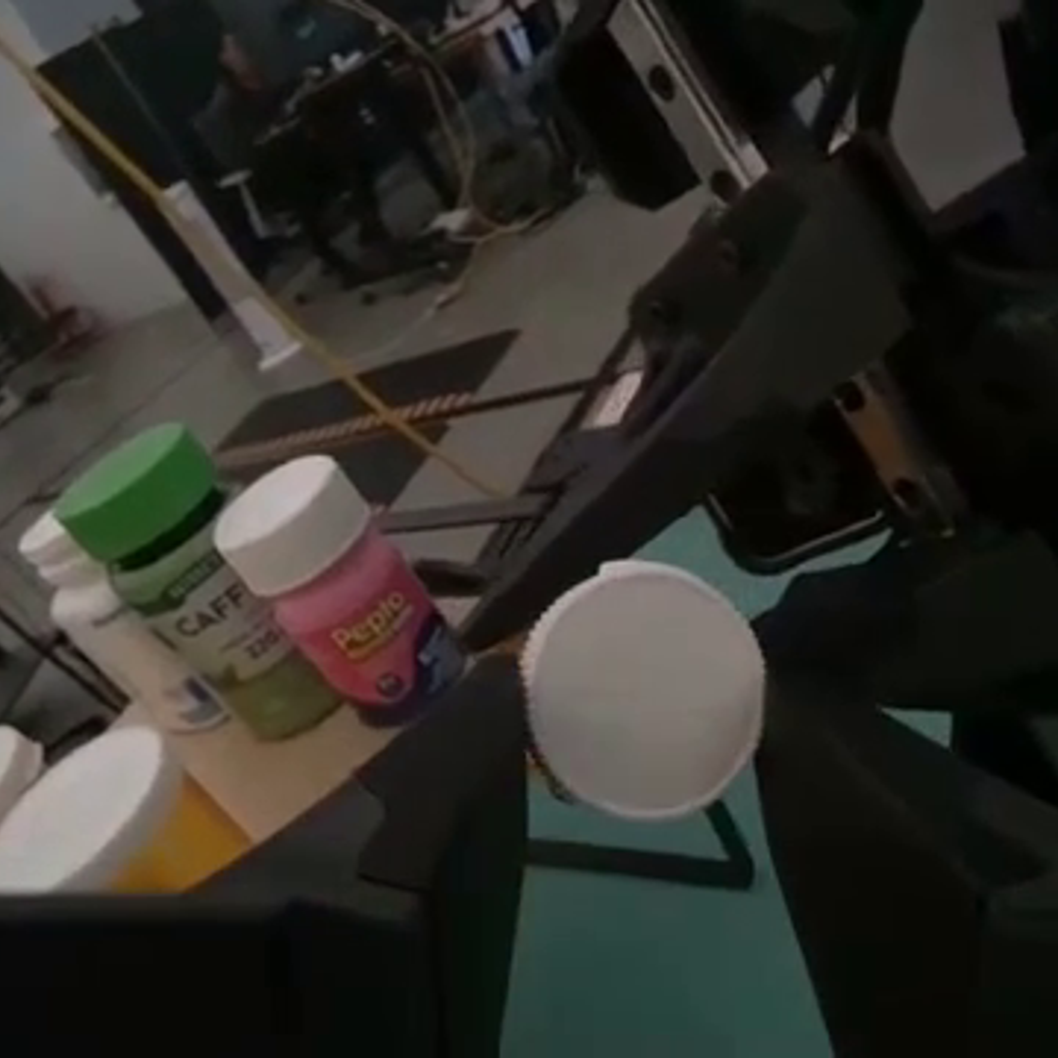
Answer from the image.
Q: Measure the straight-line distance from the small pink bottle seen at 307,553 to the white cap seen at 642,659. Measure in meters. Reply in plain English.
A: Measured point to point, the small pink bottle seen at 307,553 and the white cap seen at 642,659 are 0.159 metres apart.
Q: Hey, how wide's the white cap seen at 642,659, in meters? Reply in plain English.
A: The real-world width of the white cap seen at 642,659 is close to 0.024 metres.
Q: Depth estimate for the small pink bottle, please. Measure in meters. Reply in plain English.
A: The small pink bottle lies at roughly 0.240 metres from the camera.
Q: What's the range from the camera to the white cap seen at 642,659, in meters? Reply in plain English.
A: Relative to the camera, the white cap seen at 642,659 sits at a depth of 0.098 metres.
